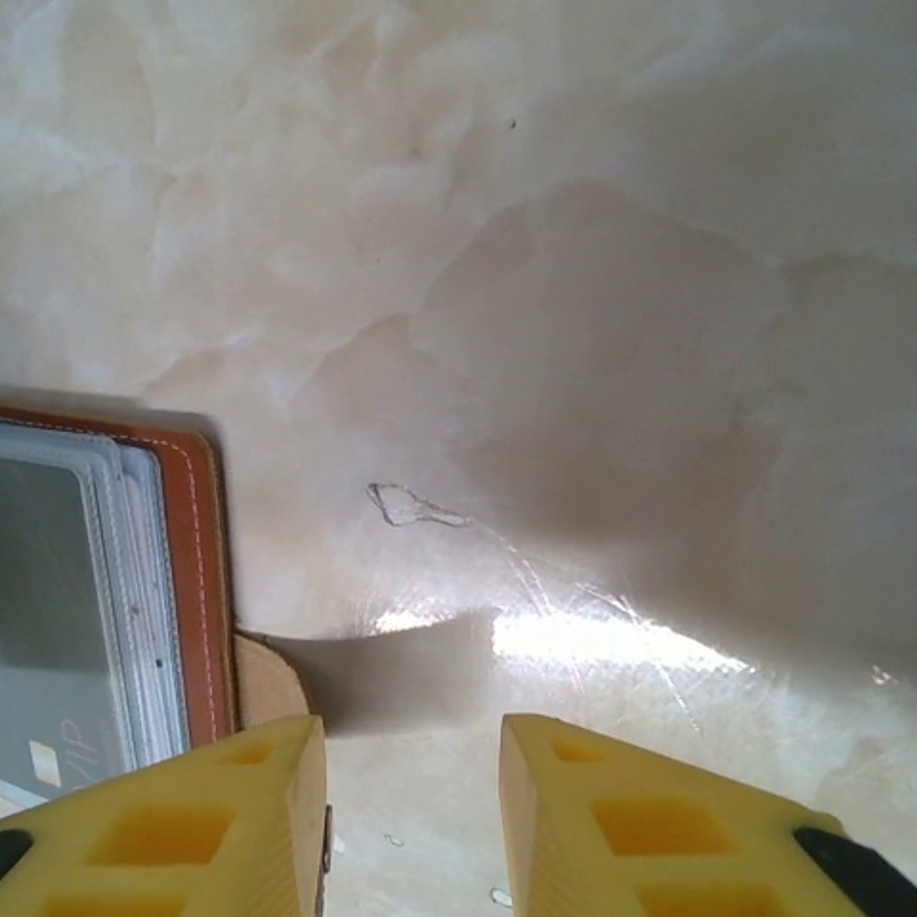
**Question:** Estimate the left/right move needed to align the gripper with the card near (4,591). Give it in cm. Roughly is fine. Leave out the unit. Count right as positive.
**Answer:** -9

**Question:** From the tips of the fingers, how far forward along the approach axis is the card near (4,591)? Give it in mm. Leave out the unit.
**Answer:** 62

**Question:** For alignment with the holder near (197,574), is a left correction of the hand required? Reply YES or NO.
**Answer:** YES.

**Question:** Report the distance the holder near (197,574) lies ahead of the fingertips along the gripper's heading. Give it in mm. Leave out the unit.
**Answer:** 50

